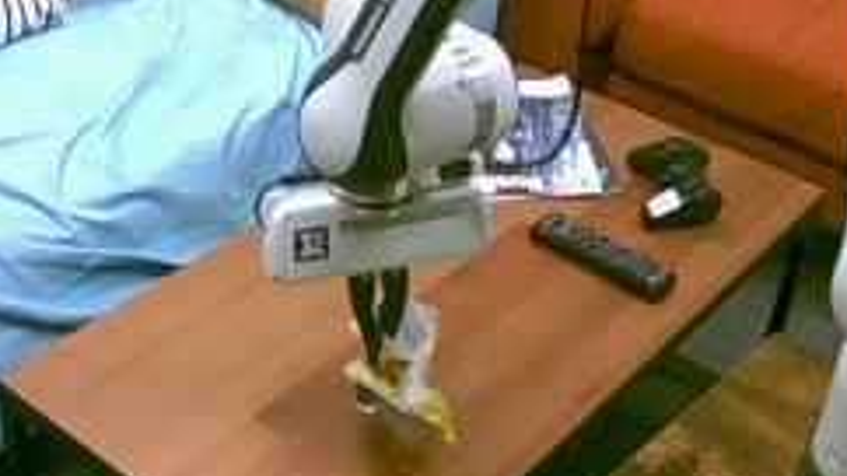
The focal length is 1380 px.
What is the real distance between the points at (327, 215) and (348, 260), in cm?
4.9
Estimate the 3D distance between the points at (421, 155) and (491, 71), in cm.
9.2
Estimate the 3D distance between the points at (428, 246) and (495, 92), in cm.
20.0
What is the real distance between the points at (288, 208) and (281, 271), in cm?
5.7
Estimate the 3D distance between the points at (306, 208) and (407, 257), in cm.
10.7
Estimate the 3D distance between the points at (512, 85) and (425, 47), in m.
0.145
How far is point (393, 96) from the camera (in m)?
0.960
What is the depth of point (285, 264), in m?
1.171
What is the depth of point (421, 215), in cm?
118.8
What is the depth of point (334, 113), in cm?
99.3
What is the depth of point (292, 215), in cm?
115.5
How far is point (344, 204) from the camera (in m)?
1.163
